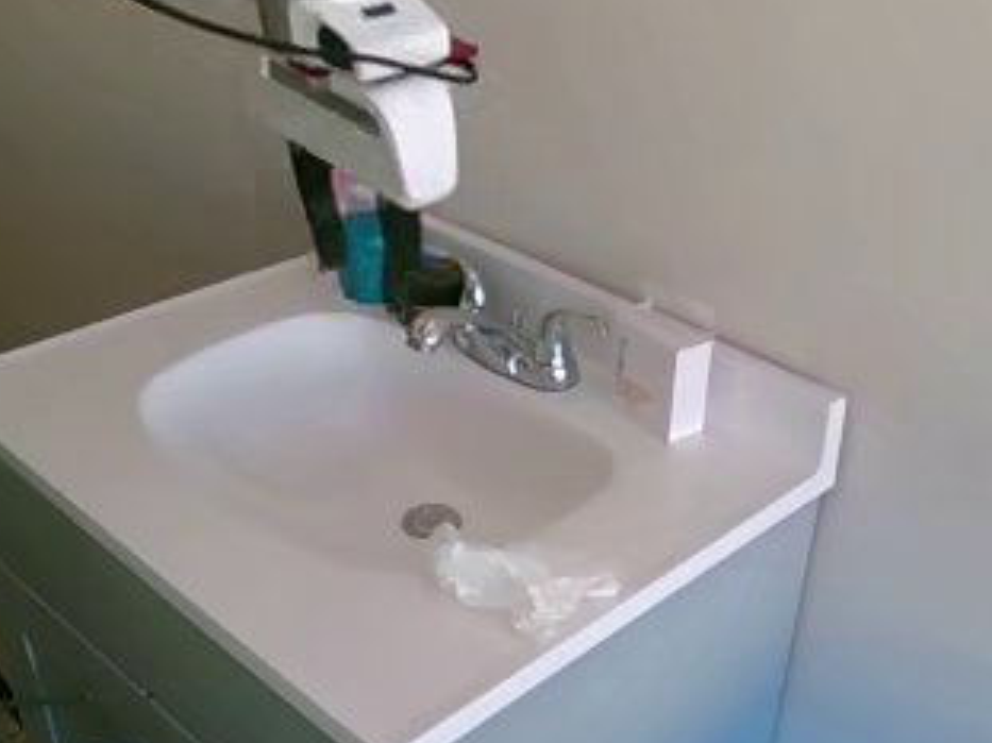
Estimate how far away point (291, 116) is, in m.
0.854
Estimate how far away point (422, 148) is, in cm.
76.7
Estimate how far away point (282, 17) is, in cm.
75.9
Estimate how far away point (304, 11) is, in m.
0.746
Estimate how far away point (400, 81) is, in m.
0.750
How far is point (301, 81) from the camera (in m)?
0.829
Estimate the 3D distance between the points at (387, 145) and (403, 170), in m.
0.020
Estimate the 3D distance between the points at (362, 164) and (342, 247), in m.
0.134
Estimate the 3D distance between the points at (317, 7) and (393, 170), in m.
0.102
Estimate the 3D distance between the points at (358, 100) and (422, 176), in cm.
6.4
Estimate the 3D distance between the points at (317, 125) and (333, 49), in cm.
9.1
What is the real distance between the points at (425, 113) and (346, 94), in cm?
6.6
